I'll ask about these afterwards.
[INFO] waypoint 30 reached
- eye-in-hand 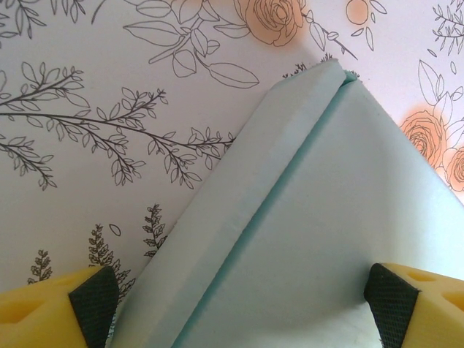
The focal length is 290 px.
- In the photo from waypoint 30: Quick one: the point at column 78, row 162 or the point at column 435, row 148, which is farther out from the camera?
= point at column 435, row 148
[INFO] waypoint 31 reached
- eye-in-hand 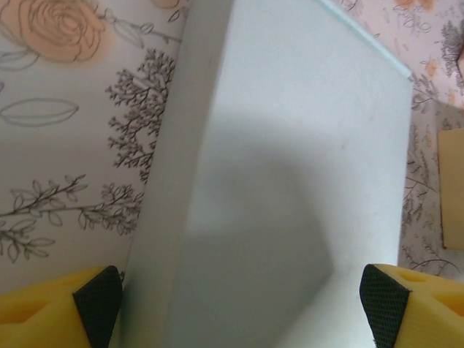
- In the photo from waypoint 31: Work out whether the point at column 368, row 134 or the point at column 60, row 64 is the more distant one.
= point at column 368, row 134
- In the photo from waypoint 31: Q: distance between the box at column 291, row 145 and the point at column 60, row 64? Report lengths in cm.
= 8.1
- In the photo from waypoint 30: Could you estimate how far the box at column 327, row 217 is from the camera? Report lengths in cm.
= 8.2
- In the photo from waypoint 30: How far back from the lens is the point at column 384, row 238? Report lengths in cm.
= 9.0
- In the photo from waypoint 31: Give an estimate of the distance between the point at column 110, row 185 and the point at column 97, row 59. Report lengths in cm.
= 4.5
